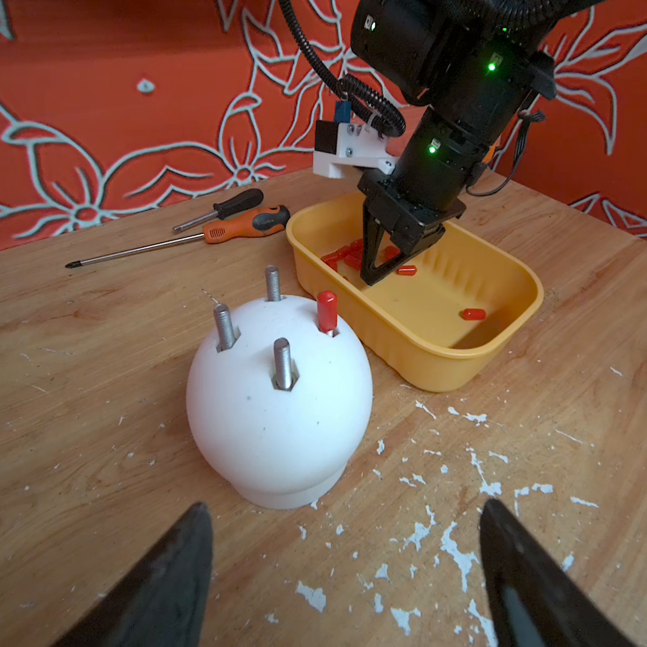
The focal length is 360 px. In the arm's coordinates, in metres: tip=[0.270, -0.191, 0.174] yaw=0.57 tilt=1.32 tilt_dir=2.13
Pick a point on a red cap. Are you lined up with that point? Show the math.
Red cap: at (324, 302)
Going straight down, the gripper lands at: (329, 644)
Offset right in the picture ~ -0.009 m
Offset up in the picture ~ 0.114 m
Picture right, in the arm's axes = (cos(yaw), sin(yaw)) = (cos(0.57), sin(0.57)) = (0.842, 0.540)
Picture up, in the arm's axes = (-sin(yaw), cos(yaw)) = (-0.540, 0.842)
Move = offset right * picture right + offset up * picture up = -0.009 * (0.842, 0.540) + 0.114 * (-0.540, 0.842) = (-0.069, 0.091) m
Target = tip + move = (0.270, -0.191) + (-0.069, 0.091) = (0.201, -0.100) m
Distance to move = sqrt((-0.069)**2 + 0.091**2) = 0.114 m
Lined up (within 0.02 m)? 0.114 >= 0.02, so no
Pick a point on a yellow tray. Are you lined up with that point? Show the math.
Yellow tray: at (404, 331)
Going straight down, the gripper lands at: (329, 644)
Offset right in the picture ~ 0.052 m
Offset up in the picture ~ 0.166 m
Picture right, in the arm's axes = (cos(yaw), sin(yaw)) = (cos(0.57), sin(0.57)) = (0.842, 0.540)
Picture up, in the arm's axes = (-sin(yaw), cos(yaw)) = (-0.540, 0.842)
Move = offset right * picture right + offset up * picture up = 0.052 * (0.842, 0.540) + 0.166 * (-0.540, 0.842) = (-0.046, 0.168) m
Target = tip + move = (0.270, -0.191) + (-0.046, 0.168) = (0.224, -0.023) m
Distance to move = sqrt((-0.046)**2 + 0.168**2) = 0.174 m
Lined up (within 0.02 m)? 0.174 >= 0.02, so no
